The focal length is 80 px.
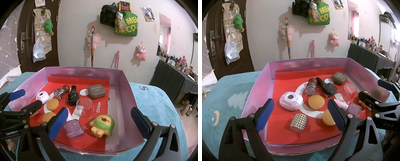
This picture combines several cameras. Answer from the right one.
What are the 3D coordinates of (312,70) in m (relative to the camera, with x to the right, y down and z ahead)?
(0.039, -0.029, 0.251)

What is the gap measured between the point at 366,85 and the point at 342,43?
126.8 centimetres

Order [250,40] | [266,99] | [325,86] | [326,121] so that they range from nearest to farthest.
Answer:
[326,121] < [266,99] < [325,86] < [250,40]

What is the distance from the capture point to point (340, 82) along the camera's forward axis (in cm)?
21.6

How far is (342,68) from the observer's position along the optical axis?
0.858 ft

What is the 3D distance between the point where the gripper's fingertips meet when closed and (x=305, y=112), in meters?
0.048

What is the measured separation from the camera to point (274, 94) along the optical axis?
0.202m

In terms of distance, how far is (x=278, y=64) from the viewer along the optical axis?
0.234 metres

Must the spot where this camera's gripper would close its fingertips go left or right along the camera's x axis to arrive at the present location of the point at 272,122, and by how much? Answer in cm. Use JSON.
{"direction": "left", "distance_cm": 5.8}

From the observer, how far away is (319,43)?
3.612 ft

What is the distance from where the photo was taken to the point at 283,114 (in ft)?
0.494

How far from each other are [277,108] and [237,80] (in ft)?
0.871

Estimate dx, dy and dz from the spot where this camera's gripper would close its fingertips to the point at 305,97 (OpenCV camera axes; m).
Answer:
(0.013, 0.013, 0.063)

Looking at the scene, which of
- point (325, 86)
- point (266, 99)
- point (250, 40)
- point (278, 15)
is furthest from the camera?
point (250, 40)

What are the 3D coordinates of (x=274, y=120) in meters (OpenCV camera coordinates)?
(-0.055, 0.087, 0.136)

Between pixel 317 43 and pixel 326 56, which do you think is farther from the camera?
pixel 326 56

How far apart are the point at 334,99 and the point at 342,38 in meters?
1.352

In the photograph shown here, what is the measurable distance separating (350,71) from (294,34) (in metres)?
1.003

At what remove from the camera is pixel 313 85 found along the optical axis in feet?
0.630

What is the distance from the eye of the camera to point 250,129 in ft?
0.152

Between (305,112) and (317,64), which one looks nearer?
(305,112)

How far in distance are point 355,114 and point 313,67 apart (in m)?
0.196

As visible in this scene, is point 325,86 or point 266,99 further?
point 325,86

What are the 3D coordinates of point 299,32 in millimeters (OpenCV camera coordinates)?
(-14, -687, 980)

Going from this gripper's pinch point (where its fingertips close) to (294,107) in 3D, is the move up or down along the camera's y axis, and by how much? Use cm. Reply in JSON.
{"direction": "down", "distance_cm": 2.3}

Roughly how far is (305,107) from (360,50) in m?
1.325

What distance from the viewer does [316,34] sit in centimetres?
101.7
